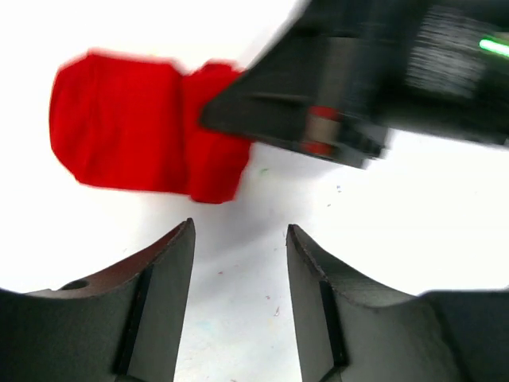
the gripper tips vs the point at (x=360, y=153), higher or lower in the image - lower
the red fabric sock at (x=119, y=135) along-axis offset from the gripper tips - 0.064 m
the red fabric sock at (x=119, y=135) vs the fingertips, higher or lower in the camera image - higher
